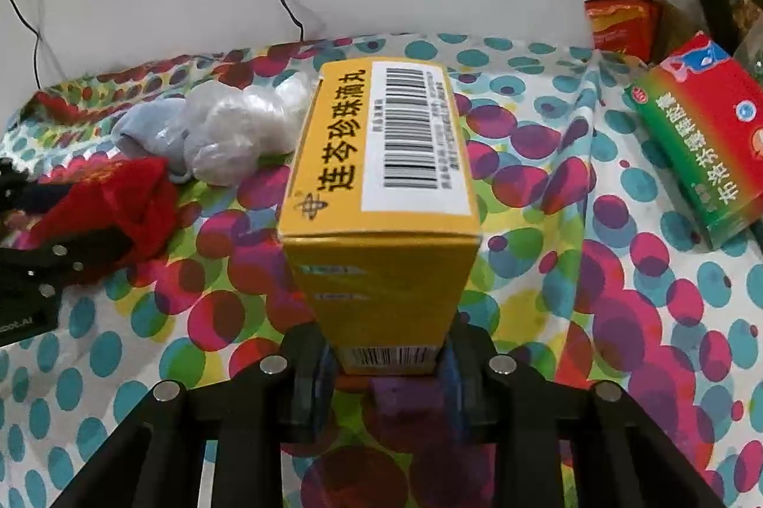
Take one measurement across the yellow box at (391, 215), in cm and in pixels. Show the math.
Real size ≈ 2.8 cm
Opposite edges: (280, 215), (477, 215)
Size in pixels = 477 - 280 = 197 px
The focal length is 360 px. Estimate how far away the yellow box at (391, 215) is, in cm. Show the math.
Distance = focal length × real size / size in pixels = 360 × 2.8 / 197 = 5.1 cm
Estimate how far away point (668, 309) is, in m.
0.11
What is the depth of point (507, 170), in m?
0.17
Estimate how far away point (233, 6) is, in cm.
26.2
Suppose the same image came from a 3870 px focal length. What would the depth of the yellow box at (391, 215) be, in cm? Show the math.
Distance = focal length × real size / size in pixels = 3870 × 2.8 / 197 = 55.0 cm
